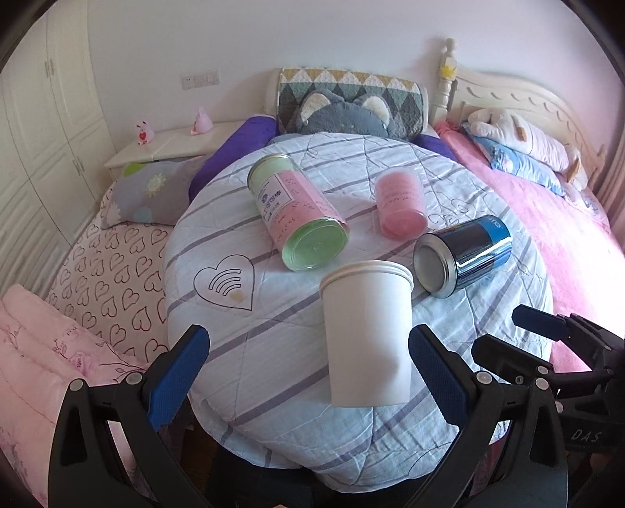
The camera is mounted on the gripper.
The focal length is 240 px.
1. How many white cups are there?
There is one white cup.
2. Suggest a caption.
A robot gripper reaches toward a white cup among other containers in a bedroom.
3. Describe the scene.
Several containers sit on a pale quilted, striped cloth in a bedroom, with black gripper parts with blue pads reaching in from the bottom and right. Around them are pillows, pink bedding, a cream headboard and white cupboards.
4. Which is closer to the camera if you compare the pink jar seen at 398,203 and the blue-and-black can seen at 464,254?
the blue-and-black can
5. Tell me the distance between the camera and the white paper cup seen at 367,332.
approximately 14.0 cm
